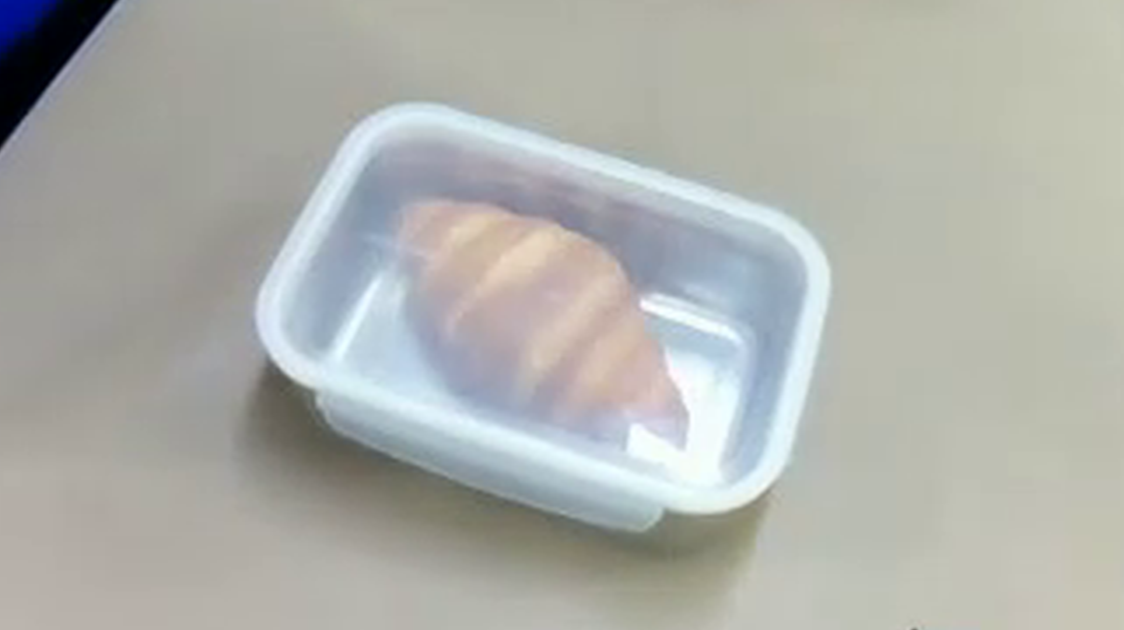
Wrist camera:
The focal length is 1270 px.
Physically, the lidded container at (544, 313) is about 7.8in in length.
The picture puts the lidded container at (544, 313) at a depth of 18.6in.
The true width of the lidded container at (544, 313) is 5.2in.
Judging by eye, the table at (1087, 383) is 20.6in from the camera.
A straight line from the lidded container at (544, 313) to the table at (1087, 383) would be 9.6in long.
